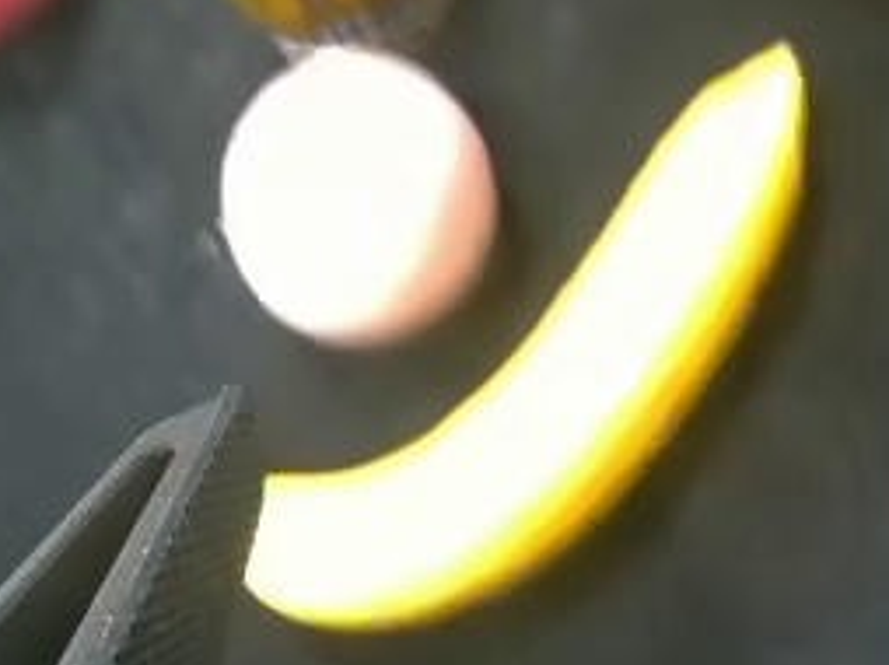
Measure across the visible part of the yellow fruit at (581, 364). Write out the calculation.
True size ≈ 15.8 cm
Edge pixels: (299, 618), (800, 169)
Size in pixels = √((800 - 299)² + (618 - 169)²) = 673 px
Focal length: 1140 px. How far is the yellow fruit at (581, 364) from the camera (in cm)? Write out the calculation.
Distance = focal length × true size / size in pixels = 1140 × 15.8 / 673 = 26.8 cm
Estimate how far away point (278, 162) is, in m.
0.27
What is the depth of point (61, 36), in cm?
35.9
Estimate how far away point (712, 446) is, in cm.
27.5
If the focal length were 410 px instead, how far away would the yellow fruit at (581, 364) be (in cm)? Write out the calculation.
Distance = focal length × true size / size in pixels = 410 × 15.8 / 673 = 9.6 cm
